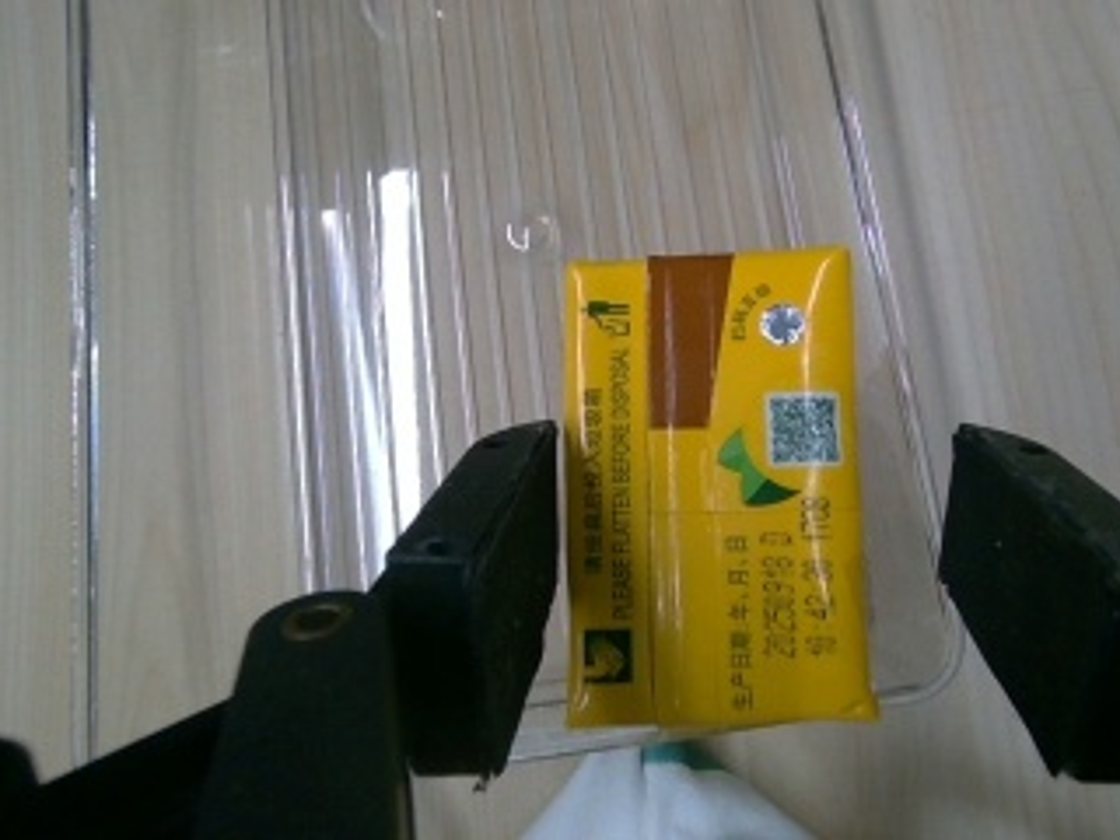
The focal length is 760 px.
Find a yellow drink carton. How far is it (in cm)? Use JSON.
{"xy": [715, 488], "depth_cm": 9.8}
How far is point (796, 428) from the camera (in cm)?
9.8
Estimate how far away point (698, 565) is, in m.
0.096
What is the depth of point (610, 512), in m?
0.098
